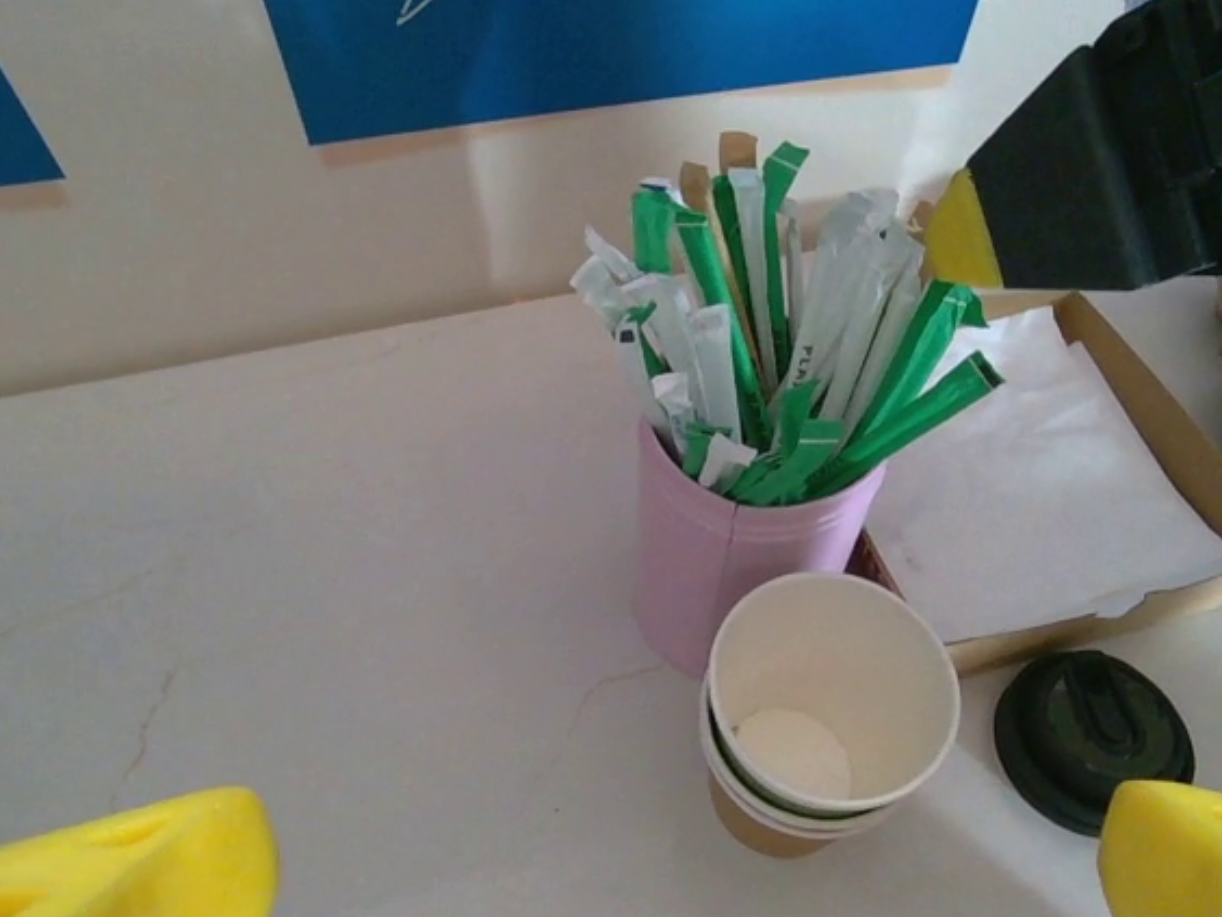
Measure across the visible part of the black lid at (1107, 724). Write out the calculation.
True size ≈ 8.5 cm
Endpoints: (1009, 779), (1161, 694)
Size in pixels = √((1161 − 1009)² + (779 − 694)²) = 174 px
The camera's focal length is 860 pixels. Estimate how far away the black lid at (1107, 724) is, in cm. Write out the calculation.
Distance = focal length × true size ÷ size in pixels = 860 × 8.5 ÷ 174 = 42.0 cm
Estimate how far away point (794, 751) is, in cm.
38.7
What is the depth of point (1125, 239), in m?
0.208
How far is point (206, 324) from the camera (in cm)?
54.1
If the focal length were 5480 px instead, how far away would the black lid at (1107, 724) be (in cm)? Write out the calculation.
Distance = focal length × true size ÷ size in pixels = 5480 × 8.5 ÷ 174 = 267.7 cm
